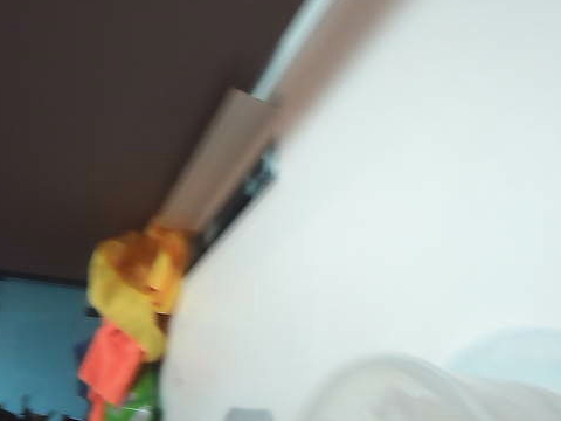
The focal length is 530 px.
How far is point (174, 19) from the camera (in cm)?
52.3
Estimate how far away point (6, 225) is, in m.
0.913
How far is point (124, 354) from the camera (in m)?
0.847
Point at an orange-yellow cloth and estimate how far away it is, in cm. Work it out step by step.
Position in the image: (136, 269)
Opposite edges: (121, 329), (148, 226)
Size in pixels = √((148 - 121)² + (329 - 226)²) = 106 px
Actual size ≈ 17.8 cm
Depth = focal length · actual size / size in pixels = 530 · 17.8 / 106 = 89.0 cm
